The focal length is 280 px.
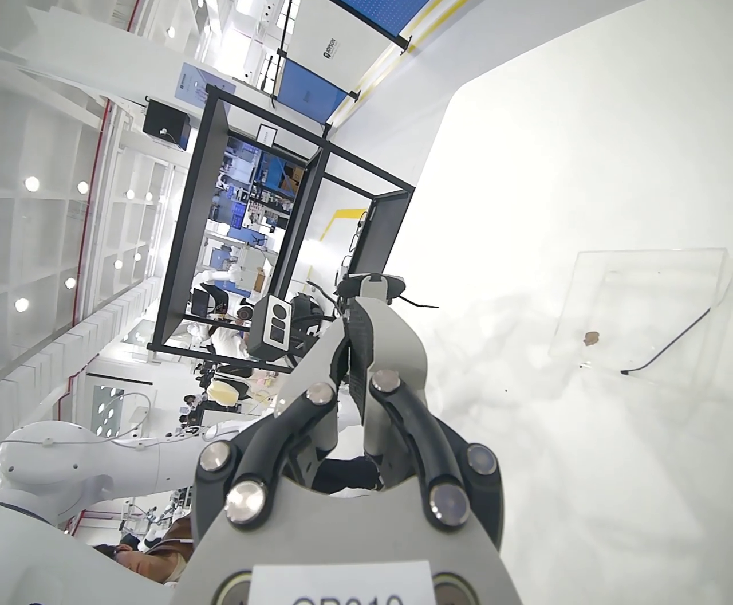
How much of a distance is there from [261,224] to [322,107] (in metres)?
2.006

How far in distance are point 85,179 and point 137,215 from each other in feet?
3.378

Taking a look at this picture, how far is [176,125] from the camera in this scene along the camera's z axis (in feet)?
11.884

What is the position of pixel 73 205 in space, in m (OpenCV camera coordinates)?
(-4.040, -1.360, 3.637)

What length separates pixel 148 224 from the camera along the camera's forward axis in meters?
4.960

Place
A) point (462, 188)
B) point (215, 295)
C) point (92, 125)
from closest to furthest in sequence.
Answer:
point (462, 188)
point (215, 295)
point (92, 125)

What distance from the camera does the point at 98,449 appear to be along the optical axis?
38.9cm

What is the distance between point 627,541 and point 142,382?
5498 millimetres

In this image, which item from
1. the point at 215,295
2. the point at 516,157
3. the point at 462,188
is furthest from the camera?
the point at 215,295

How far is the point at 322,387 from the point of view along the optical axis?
8.7cm

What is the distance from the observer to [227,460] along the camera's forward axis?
0.069 m

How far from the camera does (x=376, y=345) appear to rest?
9.6 cm

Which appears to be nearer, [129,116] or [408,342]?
[408,342]

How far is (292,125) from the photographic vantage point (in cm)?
84.2

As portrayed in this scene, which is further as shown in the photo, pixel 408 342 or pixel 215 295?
pixel 215 295

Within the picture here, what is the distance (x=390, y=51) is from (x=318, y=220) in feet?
7.083

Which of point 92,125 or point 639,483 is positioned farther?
point 92,125

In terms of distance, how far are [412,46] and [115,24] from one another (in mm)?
3752

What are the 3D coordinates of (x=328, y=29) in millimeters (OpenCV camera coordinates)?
(-340, -3035, 2886)

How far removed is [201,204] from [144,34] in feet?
14.733

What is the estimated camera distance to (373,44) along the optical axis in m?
2.959

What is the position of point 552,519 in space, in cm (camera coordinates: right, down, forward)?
(16.9, 19.0, 22.8)

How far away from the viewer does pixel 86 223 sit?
3.870 meters
